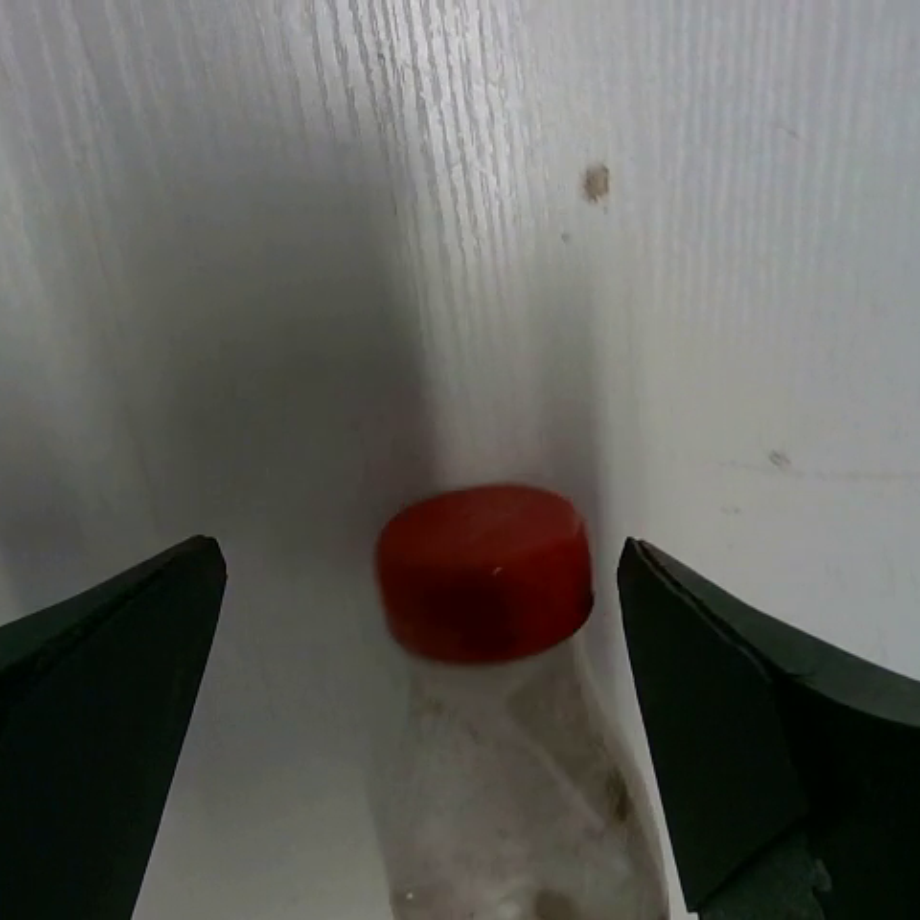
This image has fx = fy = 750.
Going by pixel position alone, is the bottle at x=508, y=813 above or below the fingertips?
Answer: Below
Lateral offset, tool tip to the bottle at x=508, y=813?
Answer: Right 19 millimeters
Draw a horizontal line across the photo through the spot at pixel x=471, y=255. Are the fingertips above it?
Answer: No
